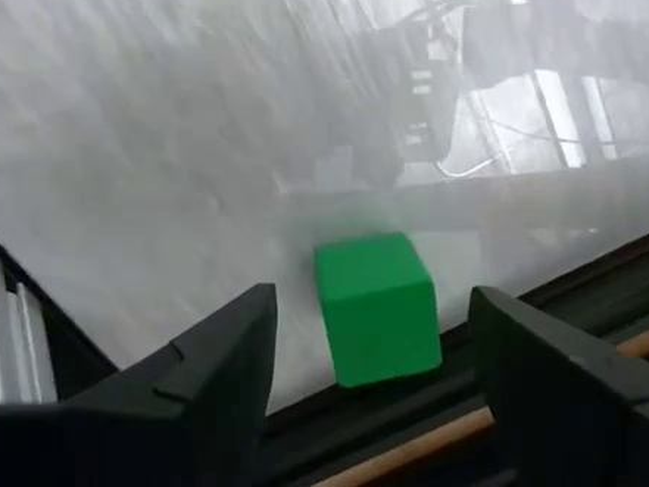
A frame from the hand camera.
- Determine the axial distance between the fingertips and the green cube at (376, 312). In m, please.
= 0.018
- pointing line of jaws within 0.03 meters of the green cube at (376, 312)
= Yes.
